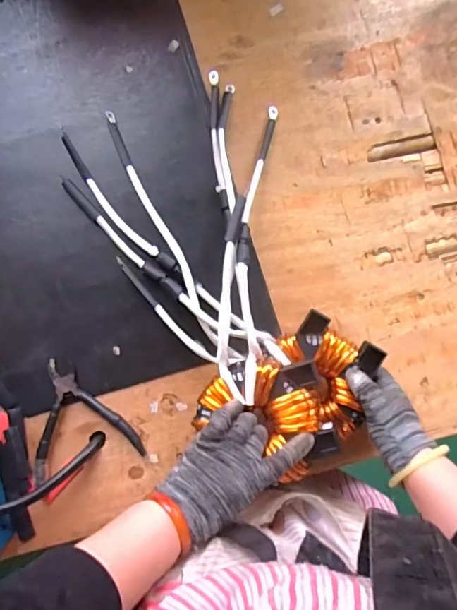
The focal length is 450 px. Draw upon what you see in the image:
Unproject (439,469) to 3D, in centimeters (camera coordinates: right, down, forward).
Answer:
(20.6, 16.1, 44.3)

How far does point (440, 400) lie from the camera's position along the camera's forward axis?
0.587 meters

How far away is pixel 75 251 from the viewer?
0.566m

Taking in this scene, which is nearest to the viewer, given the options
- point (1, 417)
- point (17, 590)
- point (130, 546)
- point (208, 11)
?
point (17, 590)

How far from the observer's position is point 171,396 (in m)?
0.566

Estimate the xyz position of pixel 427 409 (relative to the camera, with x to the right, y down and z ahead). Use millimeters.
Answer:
(257, 135, 584)

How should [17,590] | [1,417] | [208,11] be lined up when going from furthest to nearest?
[208,11] → [1,417] → [17,590]

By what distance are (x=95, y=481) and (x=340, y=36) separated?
661mm

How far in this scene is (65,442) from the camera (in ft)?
1.801

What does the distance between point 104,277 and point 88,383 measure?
132mm

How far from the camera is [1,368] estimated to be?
0.547m

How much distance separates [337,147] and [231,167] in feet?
0.480

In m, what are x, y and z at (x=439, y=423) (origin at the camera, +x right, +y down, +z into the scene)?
(0.271, 0.152, 0.583)

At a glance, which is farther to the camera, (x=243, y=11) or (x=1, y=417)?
(x=243, y=11)

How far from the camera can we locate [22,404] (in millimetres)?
547

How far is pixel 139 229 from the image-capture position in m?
0.567

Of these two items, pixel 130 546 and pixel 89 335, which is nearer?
pixel 130 546

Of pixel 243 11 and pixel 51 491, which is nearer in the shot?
pixel 51 491

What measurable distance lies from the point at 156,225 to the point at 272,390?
0.829ft

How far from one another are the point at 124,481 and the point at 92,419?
0.086 metres

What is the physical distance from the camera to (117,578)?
34.2 centimetres

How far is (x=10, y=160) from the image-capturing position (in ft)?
1.869

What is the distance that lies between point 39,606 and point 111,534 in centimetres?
8.4
